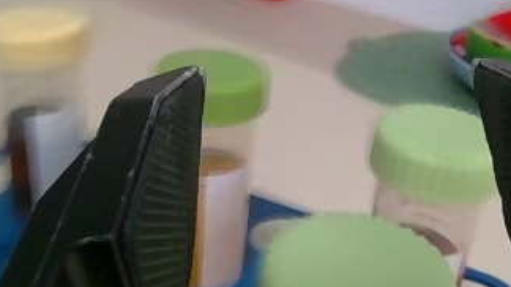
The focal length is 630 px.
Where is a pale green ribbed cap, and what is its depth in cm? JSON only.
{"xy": [352, 273], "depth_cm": 10.1}
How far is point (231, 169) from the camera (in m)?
0.188
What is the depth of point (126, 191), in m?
0.068
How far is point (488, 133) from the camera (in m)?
0.108
